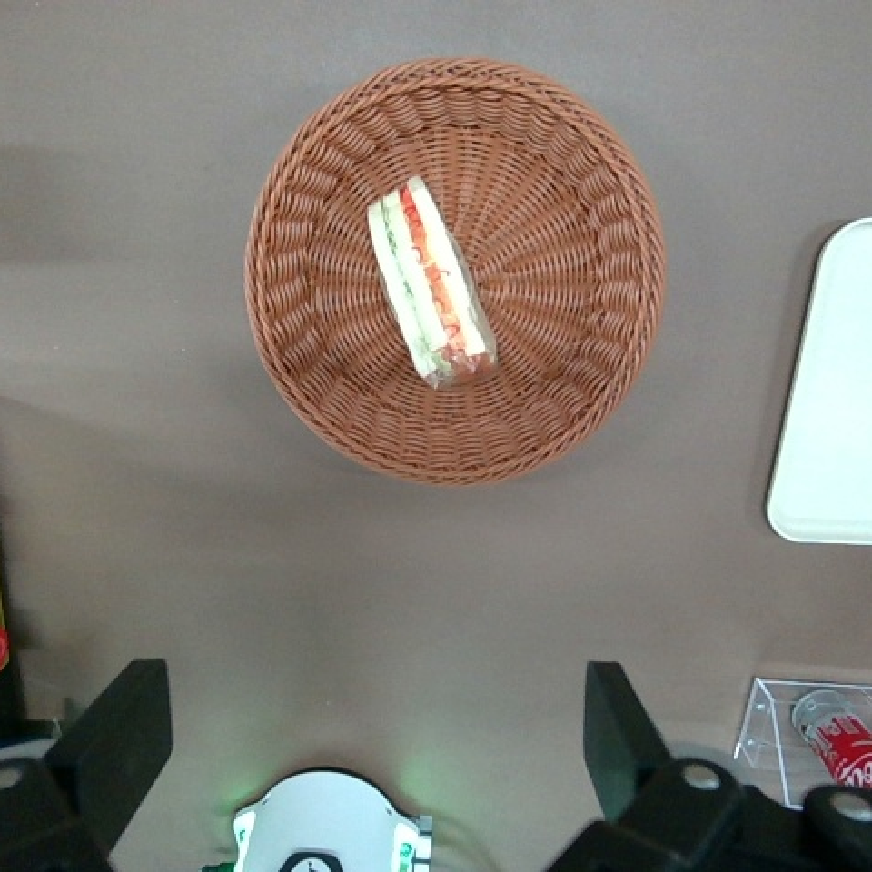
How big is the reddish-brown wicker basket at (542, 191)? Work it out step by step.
Actual span ≈ 29.0 cm
Edge pixels: (455, 60), (455, 484)
Span in pixels = 484 − 60 = 424 px
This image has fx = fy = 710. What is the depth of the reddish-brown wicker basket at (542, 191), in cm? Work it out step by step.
Depth = focal length × actual span / span in pixels = 710 × 29.0 / 424 = 48.6 cm
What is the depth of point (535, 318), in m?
0.541
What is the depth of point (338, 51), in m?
0.496
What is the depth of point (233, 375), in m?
0.574
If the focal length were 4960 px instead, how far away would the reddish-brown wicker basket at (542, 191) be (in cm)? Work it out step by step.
Depth = focal length × actual span / span in pixels = 4960 × 29.0 / 424 = 339.2 cm
